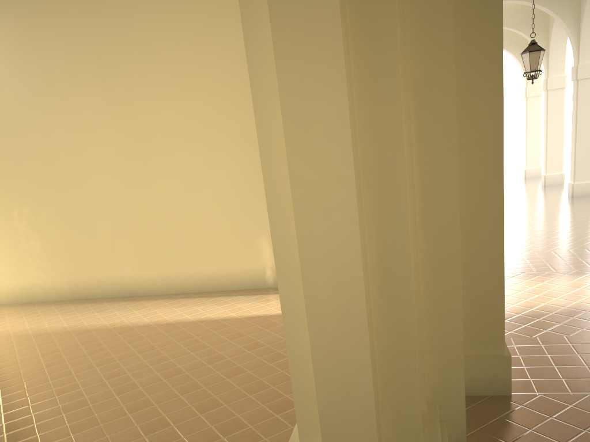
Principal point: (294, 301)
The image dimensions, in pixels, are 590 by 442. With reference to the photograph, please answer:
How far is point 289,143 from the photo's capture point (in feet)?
8.71

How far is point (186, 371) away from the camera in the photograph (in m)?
6.52

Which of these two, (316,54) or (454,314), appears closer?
(316,54)

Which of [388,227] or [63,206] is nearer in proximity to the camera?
[388,227]

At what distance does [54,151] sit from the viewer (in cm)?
1021

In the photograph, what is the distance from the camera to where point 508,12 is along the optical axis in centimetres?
1859

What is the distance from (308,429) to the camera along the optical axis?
3.57 meters

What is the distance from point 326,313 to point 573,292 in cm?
617

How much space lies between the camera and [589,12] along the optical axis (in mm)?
14630

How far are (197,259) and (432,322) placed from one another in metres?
7.10

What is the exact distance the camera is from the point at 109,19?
918 cm

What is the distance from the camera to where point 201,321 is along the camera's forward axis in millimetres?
8506

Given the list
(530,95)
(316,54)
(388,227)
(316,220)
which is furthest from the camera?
(530,95)

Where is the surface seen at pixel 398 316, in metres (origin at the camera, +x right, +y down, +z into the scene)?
(0.65, 0.10, 3.17)

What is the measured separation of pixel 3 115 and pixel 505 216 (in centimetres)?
1286

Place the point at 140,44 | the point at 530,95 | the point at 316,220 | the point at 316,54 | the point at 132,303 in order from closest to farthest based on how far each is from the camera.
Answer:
the point at 316,54 → the point at 316,220 → the point at 140,44 → the point at 132,303 → the point at 530,95

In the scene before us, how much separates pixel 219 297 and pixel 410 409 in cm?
690

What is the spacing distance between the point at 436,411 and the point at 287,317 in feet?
4.88

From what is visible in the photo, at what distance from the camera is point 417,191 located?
3649 millimetres

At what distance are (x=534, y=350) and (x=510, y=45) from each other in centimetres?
2122

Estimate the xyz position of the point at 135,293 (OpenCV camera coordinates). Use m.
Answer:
(-3.43, -0.16, 10.82)

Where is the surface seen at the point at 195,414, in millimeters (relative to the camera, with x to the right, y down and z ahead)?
(-1057, 1206, 5367)
